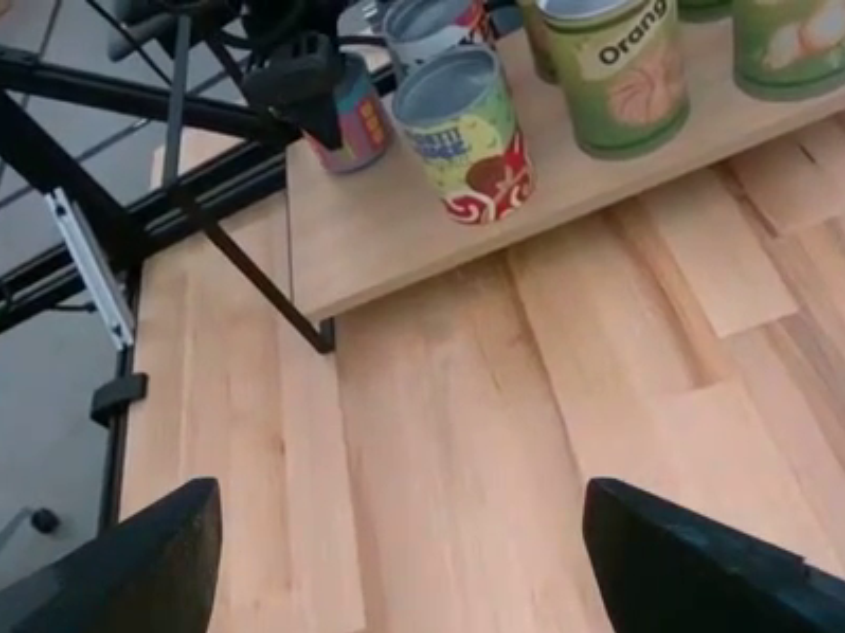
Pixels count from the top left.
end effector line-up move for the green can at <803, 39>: right by 22.3 centimeters and up by 10.0 centimeters
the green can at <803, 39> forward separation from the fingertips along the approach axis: 29.4 centimeters
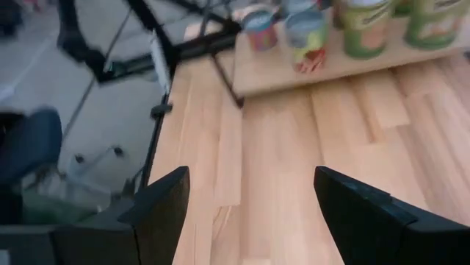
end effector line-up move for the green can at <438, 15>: right by 27.2 centimeters and up by 9.5 centimeters
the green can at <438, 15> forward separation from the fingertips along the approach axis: 26.8 centimeters
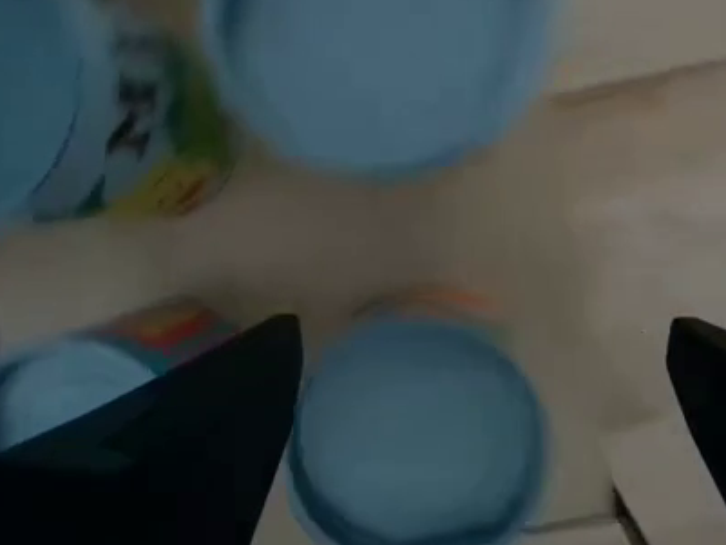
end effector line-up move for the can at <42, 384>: left by 11.1 centimeters and down by 2.8 centimeters
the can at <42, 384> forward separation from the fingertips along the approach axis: 2.9 centimeters
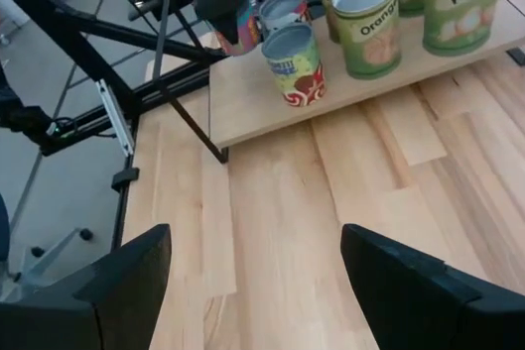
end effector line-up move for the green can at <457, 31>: right by 23.8 centimeters and up by 8.7 centimeters
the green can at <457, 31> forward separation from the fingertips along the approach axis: 29.1 centimeters
